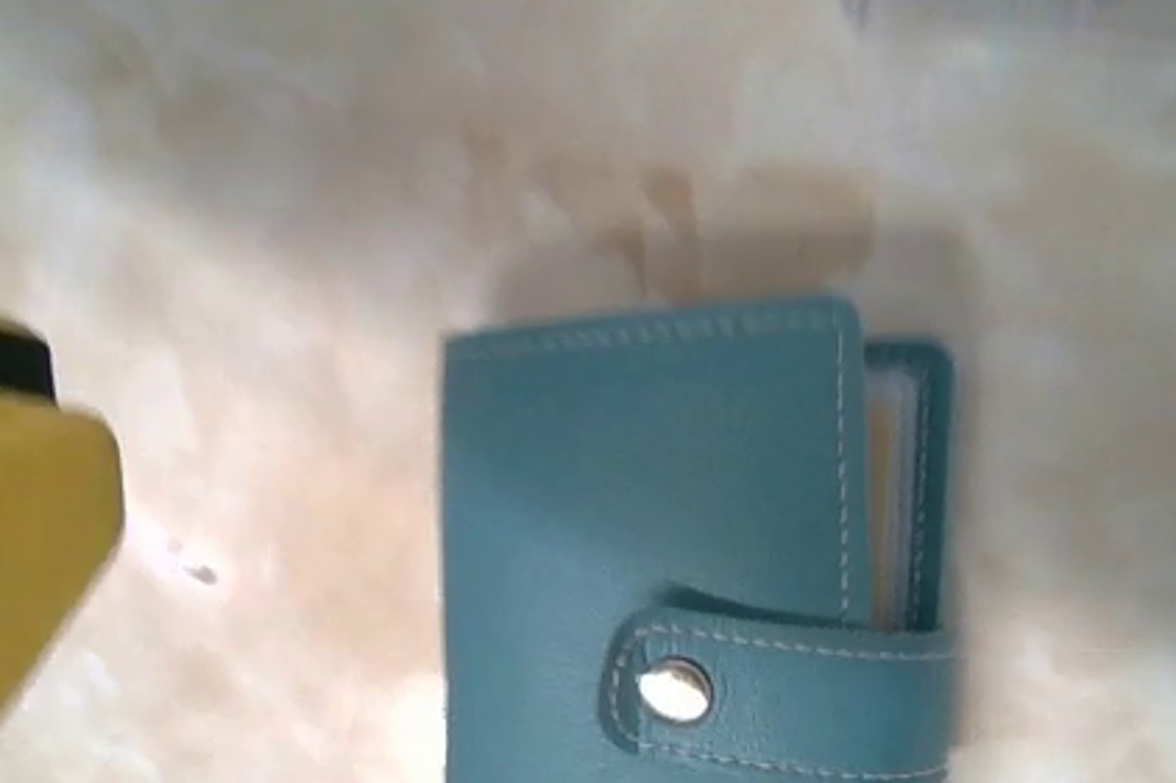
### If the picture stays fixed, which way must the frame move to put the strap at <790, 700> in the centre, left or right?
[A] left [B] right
[B]

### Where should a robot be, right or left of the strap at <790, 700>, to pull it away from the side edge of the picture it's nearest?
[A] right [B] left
[B]

